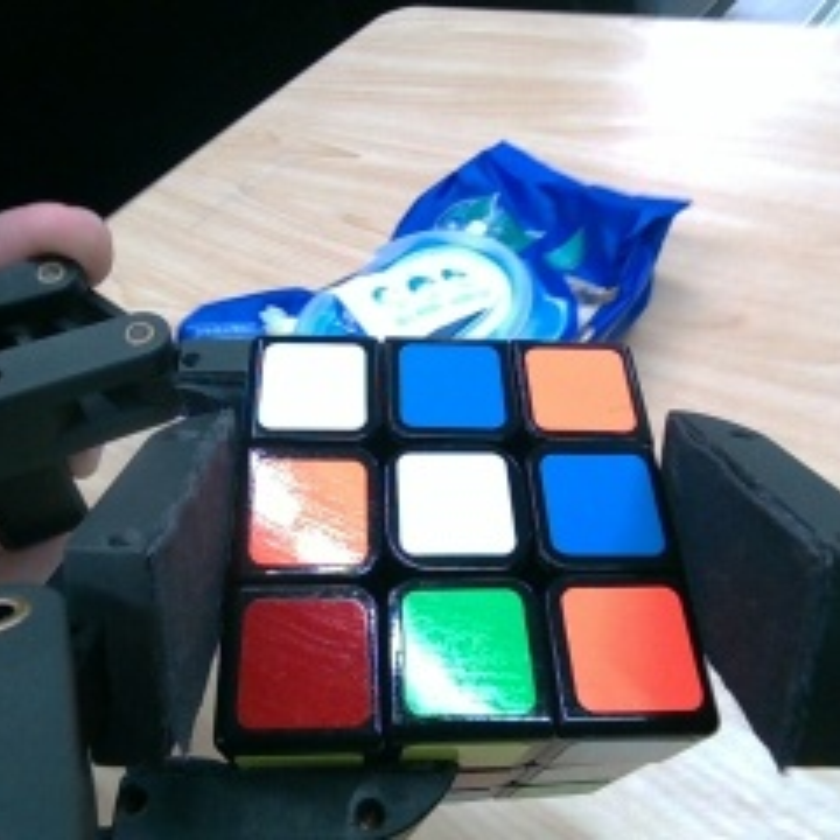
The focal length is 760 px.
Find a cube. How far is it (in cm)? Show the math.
Location: (453, 509)
Opposite edges: (235, 565), (683, 574)
Size in pixels = √((683 - 235)² + (574 - 565)²) = 448 px
Real size ≈ 5.3 cm
Depth = focal length · real size / size in pixels = 760 · 5.3 / 448 = 9.0 cm
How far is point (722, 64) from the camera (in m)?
0.429
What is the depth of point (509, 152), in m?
0.359
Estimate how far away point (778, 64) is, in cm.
41.5
